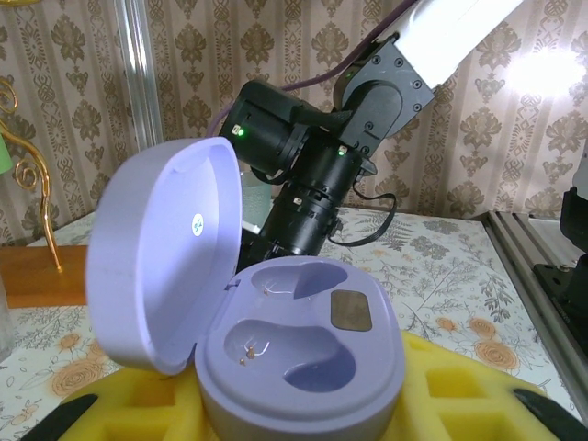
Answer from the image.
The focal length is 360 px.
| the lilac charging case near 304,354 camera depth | 0.07 m |
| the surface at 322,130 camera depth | 0.30 m |
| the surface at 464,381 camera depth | 0.07 m |
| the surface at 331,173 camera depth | 0.30 m |
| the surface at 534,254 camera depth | 0.54 m |
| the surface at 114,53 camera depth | 0.70 m |
